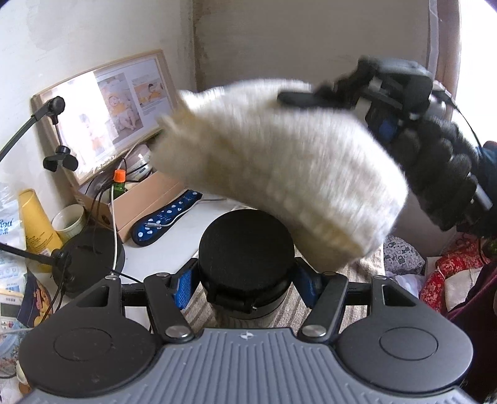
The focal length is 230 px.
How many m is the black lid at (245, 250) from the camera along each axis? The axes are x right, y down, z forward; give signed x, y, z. (0.000, 0.022, 0.117)
